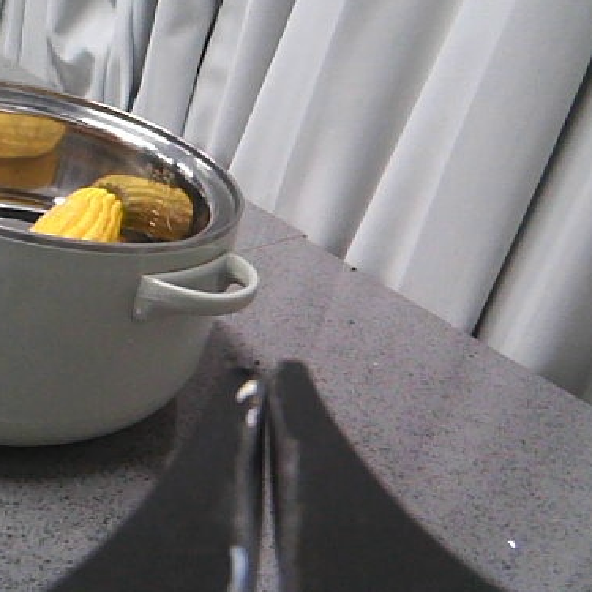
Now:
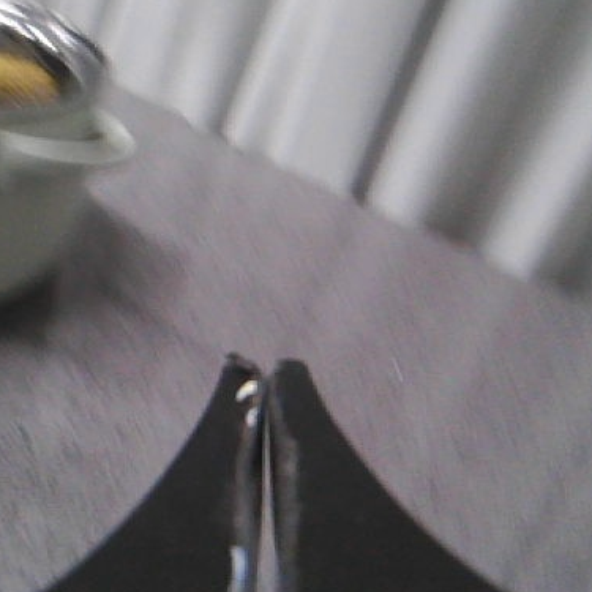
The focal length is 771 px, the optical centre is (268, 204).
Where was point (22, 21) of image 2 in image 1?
[165, 148]
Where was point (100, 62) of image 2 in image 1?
[230, 191]
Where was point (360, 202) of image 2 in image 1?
[475, 339]
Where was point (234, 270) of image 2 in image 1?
[344, 404]
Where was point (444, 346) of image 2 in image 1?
[564, 513]
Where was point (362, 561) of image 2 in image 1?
on the gripper
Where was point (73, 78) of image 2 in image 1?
[205, 204]
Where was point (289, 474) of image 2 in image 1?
on the gripper
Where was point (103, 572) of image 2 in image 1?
on the gripper
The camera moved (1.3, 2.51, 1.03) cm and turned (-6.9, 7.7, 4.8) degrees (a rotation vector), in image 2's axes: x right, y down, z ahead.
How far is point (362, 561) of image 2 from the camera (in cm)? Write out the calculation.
Same point in image 1: it moves with the camera, so can't triangulate
Estimated depth: about 6.7 cm
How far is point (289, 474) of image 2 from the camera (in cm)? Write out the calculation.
Same point in image 1: it moves with the camera, so can't triangulate
Estimated depth: about 8.5 cm
